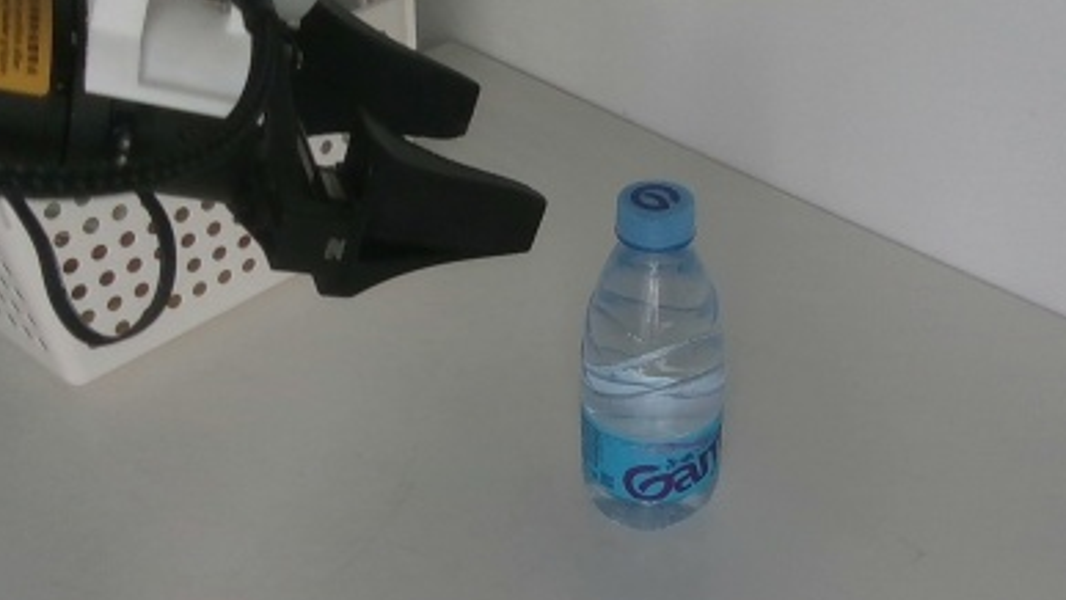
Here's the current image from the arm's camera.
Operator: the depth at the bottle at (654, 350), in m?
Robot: The bottle at (654, 350) sits about 0.513 metres away.
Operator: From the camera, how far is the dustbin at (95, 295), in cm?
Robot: Approximately 62.0 centimetres.
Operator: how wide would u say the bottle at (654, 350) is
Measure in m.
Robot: About 0.061 metres across.
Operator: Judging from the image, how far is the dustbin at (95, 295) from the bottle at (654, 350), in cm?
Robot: The distance is about 29.8 centimetres.
